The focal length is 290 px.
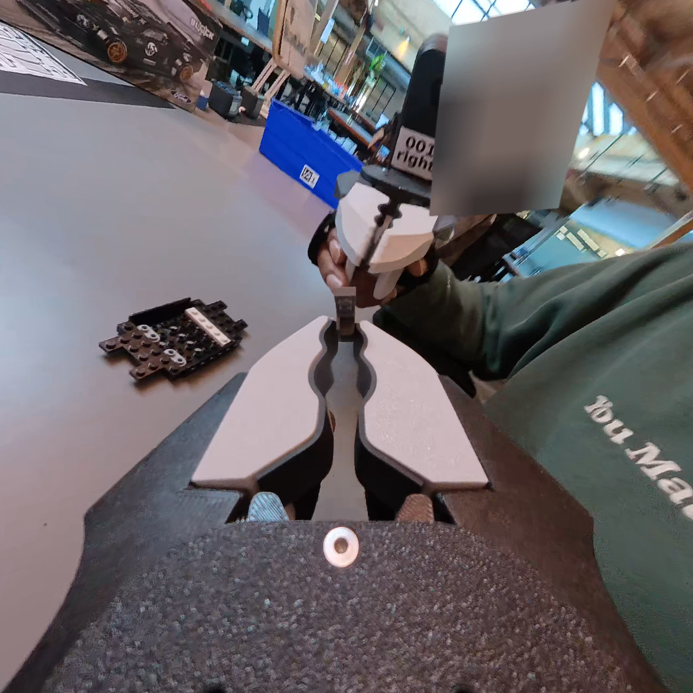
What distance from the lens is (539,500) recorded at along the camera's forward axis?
0.060 metres

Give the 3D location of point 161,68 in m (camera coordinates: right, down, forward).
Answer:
(-0.294, -0.442, 0.463)

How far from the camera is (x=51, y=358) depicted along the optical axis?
0.514ft

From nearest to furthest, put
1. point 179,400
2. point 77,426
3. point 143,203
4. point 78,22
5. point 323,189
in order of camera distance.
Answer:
point 77,426, point 179,400, point 143,203, point 78,22, point 323,189

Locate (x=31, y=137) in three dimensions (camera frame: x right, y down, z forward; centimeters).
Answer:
(-27.9, -18.5, 25.7)

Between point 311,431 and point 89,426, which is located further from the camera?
point 89,426

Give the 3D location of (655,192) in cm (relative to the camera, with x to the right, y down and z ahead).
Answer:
(495.8, -246.6, 466.9)

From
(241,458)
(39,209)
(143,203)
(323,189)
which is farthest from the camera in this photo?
(323,189)

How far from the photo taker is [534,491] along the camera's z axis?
6.2 cm

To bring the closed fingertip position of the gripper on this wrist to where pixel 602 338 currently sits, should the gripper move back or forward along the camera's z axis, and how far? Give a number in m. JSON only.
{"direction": "forward", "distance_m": 0.114}

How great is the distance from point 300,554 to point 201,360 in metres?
0.177

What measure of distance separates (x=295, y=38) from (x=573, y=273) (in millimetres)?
1132

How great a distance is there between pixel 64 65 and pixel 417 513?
62.2cm

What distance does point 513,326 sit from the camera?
14.18 inches

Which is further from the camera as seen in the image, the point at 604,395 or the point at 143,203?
the point at 143,203

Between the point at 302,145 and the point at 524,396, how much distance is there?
2.116 ft

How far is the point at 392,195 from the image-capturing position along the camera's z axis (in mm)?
216

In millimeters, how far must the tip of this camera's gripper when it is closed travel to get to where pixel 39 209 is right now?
251

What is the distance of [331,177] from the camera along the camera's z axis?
637 millimetres

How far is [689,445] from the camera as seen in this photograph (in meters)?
0.174

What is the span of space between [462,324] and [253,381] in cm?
34.5

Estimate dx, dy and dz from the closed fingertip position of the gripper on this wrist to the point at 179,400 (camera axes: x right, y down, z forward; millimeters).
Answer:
(-103, 43, 38)

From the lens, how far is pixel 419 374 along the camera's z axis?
9.4cm

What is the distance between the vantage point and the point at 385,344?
0.108 metres

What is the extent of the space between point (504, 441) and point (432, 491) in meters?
0.025

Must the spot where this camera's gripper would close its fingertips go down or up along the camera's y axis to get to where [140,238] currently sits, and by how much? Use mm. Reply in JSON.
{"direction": "up", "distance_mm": 85}

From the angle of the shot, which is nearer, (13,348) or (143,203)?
(13,348)
